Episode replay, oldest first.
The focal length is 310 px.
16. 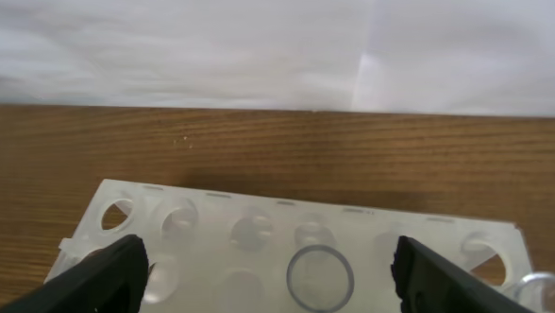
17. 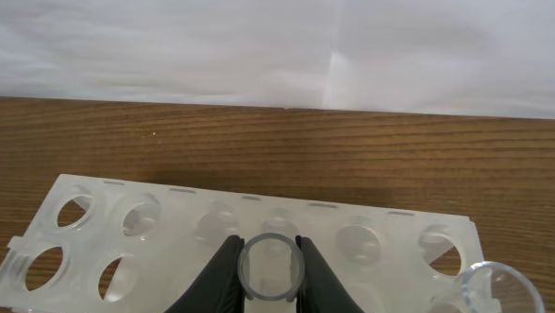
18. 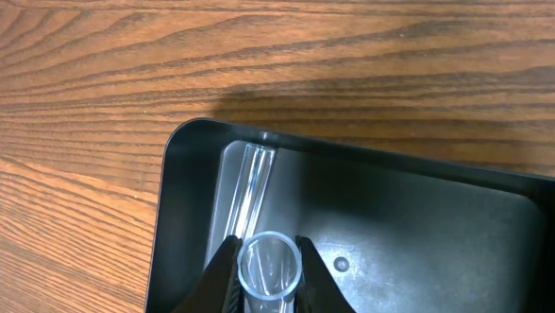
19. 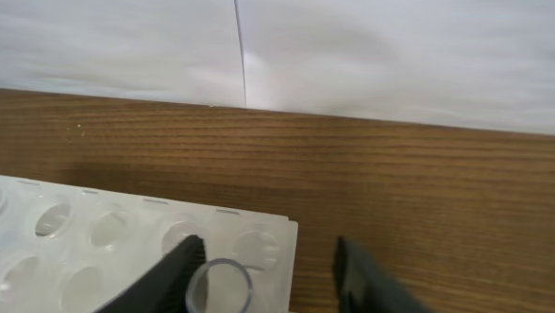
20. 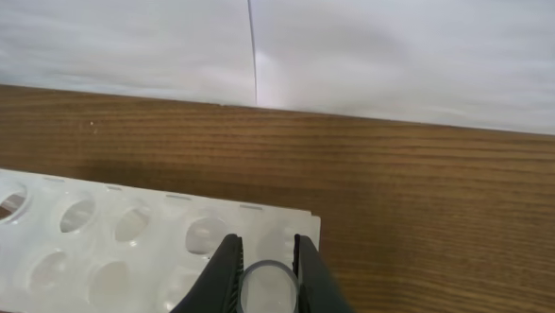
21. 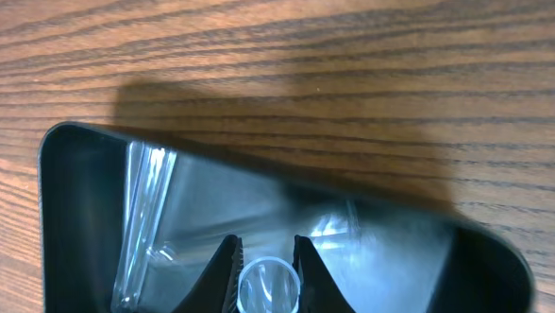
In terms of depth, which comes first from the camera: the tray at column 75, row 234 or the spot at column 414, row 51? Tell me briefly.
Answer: The closer one is the spot at column 414, row 51.
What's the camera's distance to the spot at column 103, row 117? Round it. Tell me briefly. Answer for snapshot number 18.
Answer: Roughly 22 cm.
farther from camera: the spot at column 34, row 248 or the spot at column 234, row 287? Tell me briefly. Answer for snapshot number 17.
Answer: That's the spot at column 34, row 248.
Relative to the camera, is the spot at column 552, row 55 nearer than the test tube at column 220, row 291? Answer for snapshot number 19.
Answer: no
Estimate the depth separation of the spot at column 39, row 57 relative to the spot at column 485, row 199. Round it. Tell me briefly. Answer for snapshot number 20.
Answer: It's 4 cm farther away.
